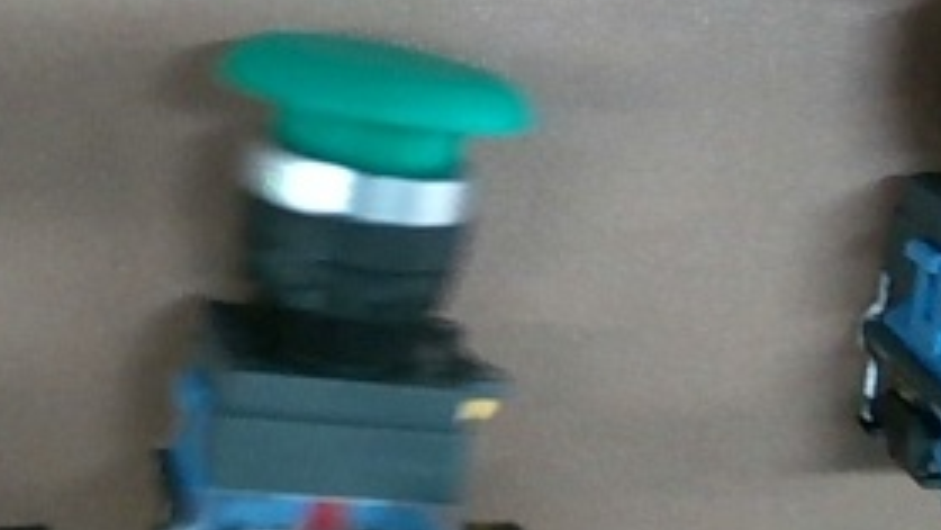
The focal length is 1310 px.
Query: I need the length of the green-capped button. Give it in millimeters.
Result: 36mm
